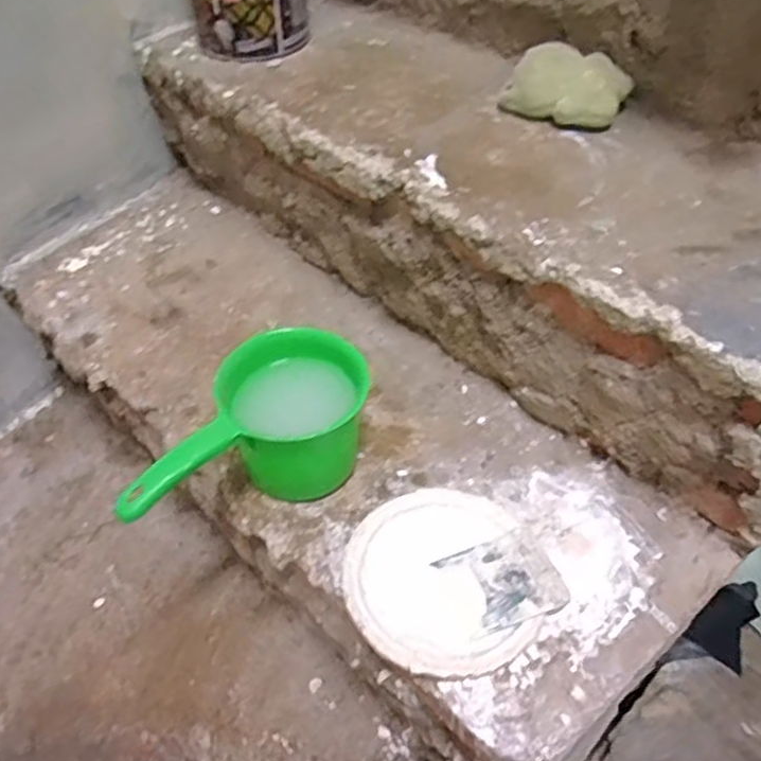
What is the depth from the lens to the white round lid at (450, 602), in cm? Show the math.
Edge pixels: (350, 617), (540, 618)
Real size parallel to the image plane ~ 16.9 cm
Apparent size = sqrt((540 - 350)**2 + (618 - 617)**2) = 190 px
Focal length ~ 710 px
Depth = focal length * real size / apparent size = 710 * 16.9 / 190 = 63.2 cm
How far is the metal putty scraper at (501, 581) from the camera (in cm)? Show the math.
Edge pixels: (430, 564), (569, 601)
Real size parallel to the image plane ~ 12.5 cm
Apparent size = sqrt((569 - 430)**2 + (601 - 564)**2) = 144 px
Depth = focal length * real size / apparent size = 710 * 12.5 / 144 = 61.6 cm
